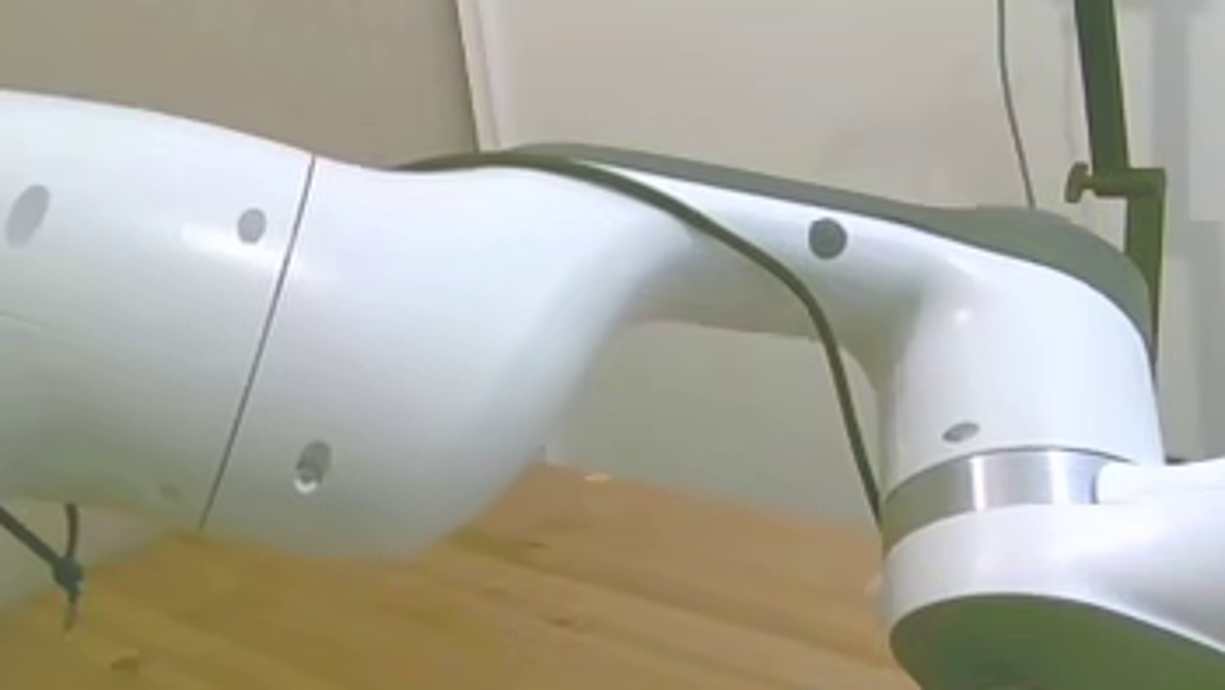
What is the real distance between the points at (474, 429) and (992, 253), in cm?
21.0
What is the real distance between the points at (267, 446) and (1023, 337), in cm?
25.0
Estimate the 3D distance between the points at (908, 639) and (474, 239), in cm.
18.9
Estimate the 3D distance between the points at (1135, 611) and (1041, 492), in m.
0.042
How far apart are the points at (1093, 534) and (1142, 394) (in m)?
0.068
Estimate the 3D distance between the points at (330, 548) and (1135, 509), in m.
0.235
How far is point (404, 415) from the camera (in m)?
0.342
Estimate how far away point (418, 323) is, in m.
0.346
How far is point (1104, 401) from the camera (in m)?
0.439
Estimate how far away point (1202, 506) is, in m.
0.405
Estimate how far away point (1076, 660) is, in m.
0.401
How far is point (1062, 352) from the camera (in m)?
0.446
